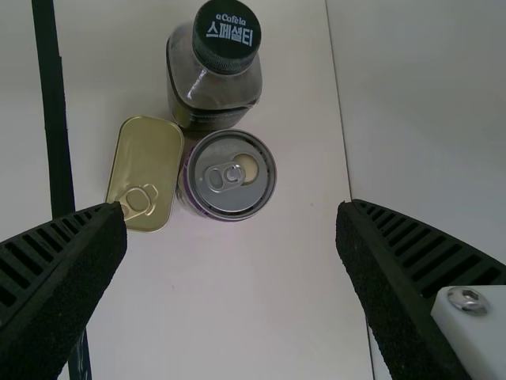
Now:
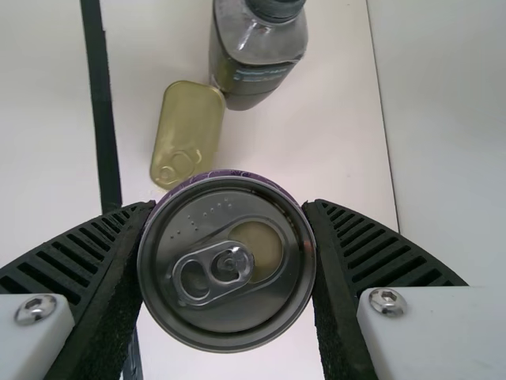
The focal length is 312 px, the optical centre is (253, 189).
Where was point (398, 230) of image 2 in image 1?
hidden
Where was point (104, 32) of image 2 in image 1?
[60, 58]
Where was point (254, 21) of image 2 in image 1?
[206, 72]
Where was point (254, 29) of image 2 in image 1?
[206, 79]
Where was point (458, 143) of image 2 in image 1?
[409, 181]
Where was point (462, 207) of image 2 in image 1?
hidden
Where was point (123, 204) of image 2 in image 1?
hidden
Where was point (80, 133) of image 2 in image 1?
[32, 164]
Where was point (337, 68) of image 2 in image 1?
[299, 99]
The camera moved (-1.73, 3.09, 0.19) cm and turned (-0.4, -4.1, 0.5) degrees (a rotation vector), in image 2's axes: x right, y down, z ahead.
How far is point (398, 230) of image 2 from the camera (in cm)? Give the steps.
Same point in image 1: hidden, so can't triangulate
Depth by eye ≈ 36.7 cm
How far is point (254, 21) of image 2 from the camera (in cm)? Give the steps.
Same point in image 1: (206, 72)
Lens distortion: small
Without the rotation = (206, 72) rotated by (0.4, 4.1, -0.5) degrees = (228, 71)
Shift in y = 71 - 21 = 50 px
Pixels from centre = 71 - 189 = -118 px
Depth = (focal length * move down - pixels from centre * move ahead) / shift = (312 * 3.09 - (-118) * 0.19) / 50 = (964.08 - (-22.42)) / 50 = 986.5 / 50 = 19.7 cm
